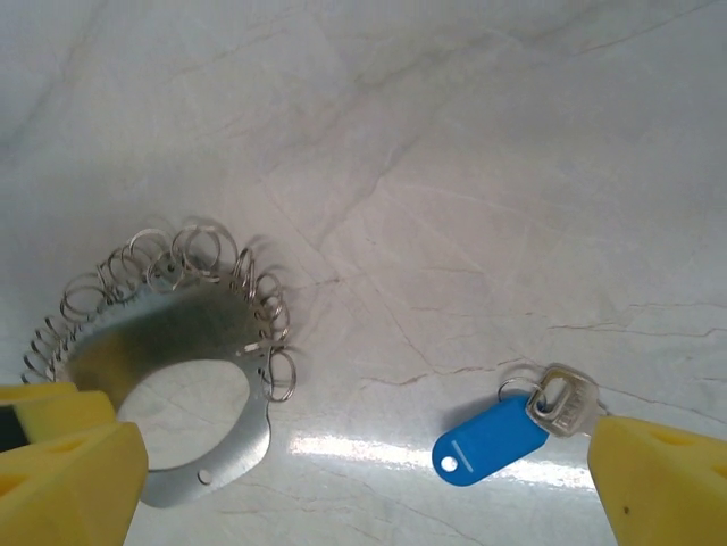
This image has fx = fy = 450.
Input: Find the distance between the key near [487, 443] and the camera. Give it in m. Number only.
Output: 0.172
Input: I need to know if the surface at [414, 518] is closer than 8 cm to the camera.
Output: no
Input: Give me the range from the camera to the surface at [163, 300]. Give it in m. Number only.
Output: 0.232
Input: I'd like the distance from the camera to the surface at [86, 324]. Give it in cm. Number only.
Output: 25.4
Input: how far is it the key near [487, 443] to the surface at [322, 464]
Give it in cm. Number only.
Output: 8.1
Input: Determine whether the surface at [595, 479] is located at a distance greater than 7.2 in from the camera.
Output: no
